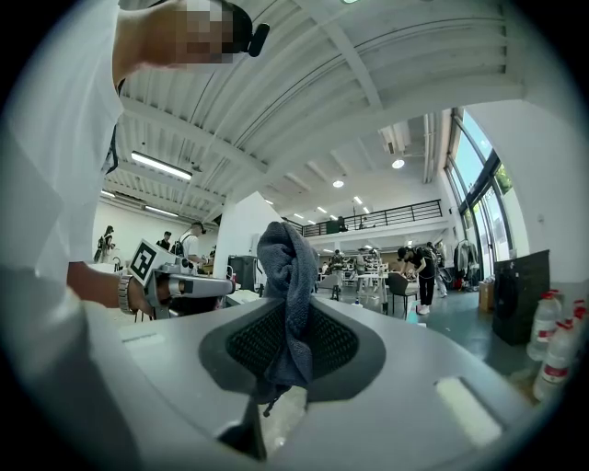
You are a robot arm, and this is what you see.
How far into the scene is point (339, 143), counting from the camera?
1.53 metres
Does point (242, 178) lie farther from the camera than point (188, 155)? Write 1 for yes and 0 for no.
1
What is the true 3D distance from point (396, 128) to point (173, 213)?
8.15 metres
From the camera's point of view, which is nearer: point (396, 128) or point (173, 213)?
Point (396, 128)
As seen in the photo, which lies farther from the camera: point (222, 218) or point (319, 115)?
Point (222, 218)
